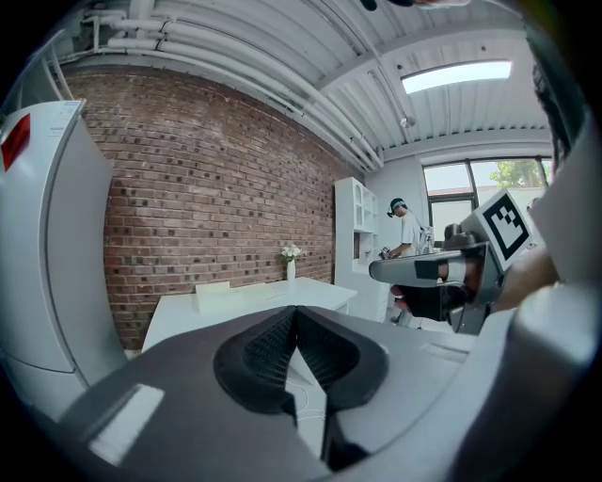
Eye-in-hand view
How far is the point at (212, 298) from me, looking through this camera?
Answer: Roughly 63.7 centimeters from the viewpoint.
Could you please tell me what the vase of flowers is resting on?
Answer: The vase of flowers is on the white table.
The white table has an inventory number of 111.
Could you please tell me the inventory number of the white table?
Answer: The inventory number of the white table is 111.
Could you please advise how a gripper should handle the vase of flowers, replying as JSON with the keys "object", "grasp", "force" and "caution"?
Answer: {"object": "vase of flowers", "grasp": "hold the body of the vase from the sides, below the flowers", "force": "gentle but steady", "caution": "keep it upright and avoid crushing the petals"}
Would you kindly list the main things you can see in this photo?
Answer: I can see a black gripper, a white table, a vase of flowers, a brick wall, a tall refrigerator-like cabinet, white shelves, a black-and-white marker, a window, a ceiling light and a person wearing something on their head.
